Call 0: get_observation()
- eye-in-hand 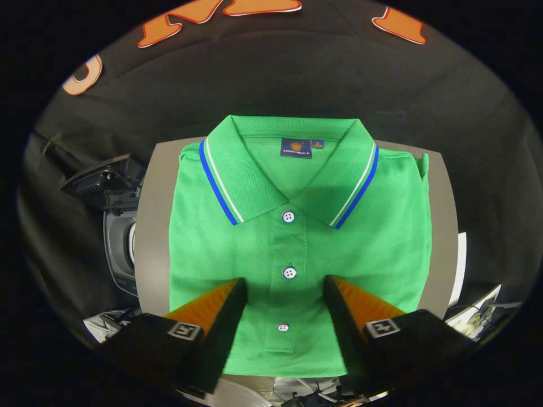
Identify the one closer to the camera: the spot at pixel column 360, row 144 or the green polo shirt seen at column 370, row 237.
green polo shirt seen at column 370, row 237
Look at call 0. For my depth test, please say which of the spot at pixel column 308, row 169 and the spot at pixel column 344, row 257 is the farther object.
spot at pixel column 308, row 169
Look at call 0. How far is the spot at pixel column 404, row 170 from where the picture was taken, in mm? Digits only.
163
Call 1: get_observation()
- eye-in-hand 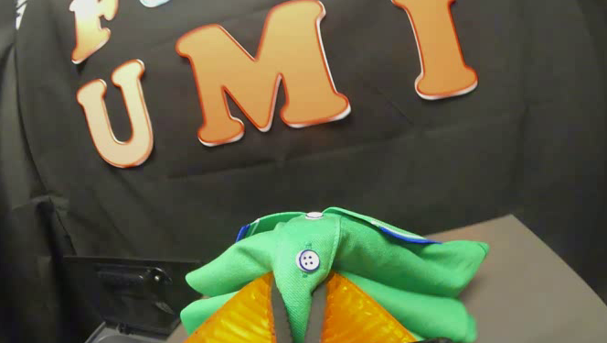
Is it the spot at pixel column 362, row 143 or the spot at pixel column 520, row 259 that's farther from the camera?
spot at pixel column 362, row 143
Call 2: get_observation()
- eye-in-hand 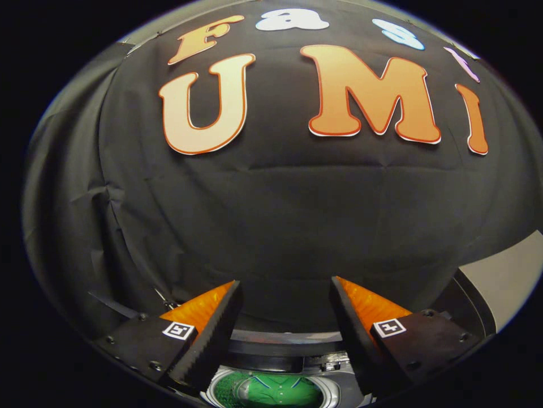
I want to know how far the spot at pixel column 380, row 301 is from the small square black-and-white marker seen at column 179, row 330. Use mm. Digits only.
124
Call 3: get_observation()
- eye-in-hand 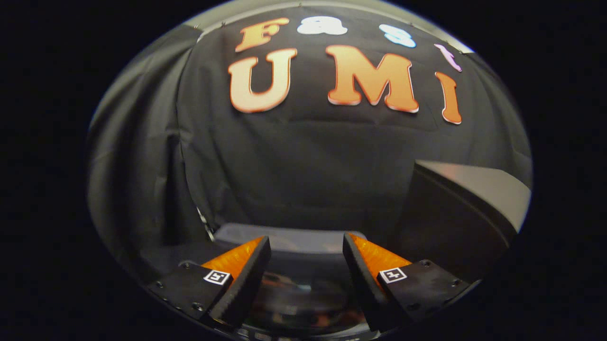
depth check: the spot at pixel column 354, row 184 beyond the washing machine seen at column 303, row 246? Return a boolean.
true
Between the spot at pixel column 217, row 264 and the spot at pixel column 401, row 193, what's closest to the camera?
spot at pixel column 217, row 264
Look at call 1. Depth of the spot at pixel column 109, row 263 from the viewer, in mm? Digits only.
501
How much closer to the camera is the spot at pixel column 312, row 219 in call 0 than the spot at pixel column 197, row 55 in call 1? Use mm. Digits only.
571
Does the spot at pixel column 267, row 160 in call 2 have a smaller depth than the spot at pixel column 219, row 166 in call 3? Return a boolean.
true
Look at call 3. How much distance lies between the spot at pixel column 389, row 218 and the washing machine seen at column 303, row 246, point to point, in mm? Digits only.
436
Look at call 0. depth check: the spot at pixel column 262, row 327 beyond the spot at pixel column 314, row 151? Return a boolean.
false
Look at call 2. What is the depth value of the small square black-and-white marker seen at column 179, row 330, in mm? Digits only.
63
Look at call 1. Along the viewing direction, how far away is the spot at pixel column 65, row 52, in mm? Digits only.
836
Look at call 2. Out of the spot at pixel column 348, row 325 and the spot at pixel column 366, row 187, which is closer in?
spot at pixel column 348, row 325
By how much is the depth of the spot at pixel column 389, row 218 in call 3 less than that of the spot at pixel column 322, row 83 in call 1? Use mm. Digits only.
97
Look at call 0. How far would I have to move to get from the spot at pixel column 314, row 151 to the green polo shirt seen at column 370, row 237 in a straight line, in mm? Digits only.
113
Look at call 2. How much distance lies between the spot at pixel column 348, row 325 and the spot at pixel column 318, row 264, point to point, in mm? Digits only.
413
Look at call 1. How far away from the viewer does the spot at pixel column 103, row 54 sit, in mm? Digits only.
797
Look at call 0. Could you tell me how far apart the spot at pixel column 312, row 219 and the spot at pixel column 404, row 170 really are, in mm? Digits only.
125
